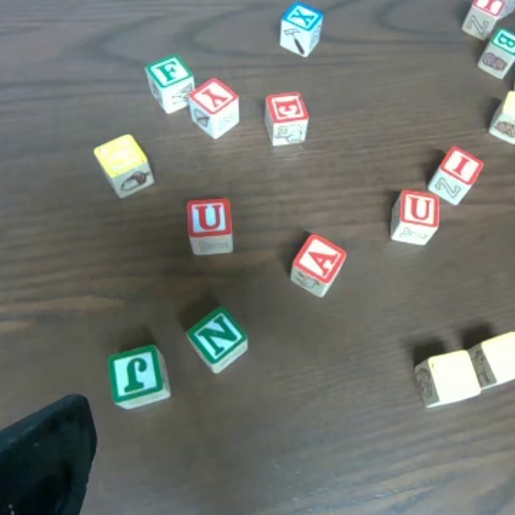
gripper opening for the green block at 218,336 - 0.031 meters
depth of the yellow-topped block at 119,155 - 0.345 meters
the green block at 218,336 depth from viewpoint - 0.300 meters
